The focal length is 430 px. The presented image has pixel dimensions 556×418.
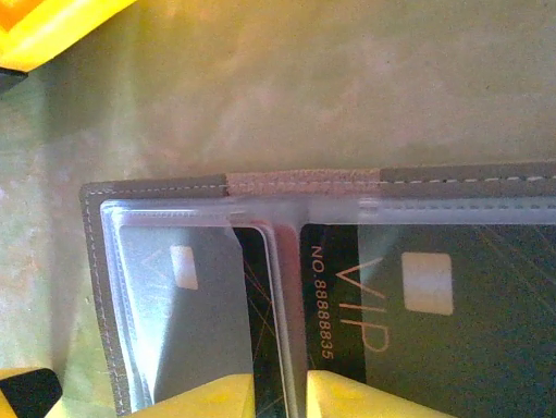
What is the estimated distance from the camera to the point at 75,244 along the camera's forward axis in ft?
0.528

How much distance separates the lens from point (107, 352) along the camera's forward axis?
0.499 ft

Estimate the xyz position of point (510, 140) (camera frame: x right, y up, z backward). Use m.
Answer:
(0.041, 0.012, -0.075)

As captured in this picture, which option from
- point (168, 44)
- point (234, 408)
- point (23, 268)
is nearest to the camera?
point (234, 408)

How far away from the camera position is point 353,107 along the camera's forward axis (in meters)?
0.091

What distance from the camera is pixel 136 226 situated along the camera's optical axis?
127mm

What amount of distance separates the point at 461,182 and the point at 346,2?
44 mm

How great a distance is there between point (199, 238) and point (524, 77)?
81 mm

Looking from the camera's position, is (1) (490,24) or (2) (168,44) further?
(2) (168,44)

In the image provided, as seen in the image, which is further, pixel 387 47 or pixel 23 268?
pixel 23 268

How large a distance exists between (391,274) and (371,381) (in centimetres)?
2.5

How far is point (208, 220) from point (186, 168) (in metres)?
0.019

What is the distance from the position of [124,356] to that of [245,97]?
0.098 metres

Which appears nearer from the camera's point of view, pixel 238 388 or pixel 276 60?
pixel 238 388

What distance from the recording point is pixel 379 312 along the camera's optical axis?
0.295ft

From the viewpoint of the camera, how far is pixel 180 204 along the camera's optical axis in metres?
0.118

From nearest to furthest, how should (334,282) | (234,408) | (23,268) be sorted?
(234,408), (334,282), (23,268)

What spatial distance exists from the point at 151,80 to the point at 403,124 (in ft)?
0.252

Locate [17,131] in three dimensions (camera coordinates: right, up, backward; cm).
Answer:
(-10.9, 3.3, -17.6)

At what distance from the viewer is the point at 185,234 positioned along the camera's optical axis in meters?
0.116

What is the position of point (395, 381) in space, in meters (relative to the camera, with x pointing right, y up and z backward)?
(0.025, -0.037, -0.090)

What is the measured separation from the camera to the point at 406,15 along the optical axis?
8.2cm

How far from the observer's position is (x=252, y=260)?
10.4cm
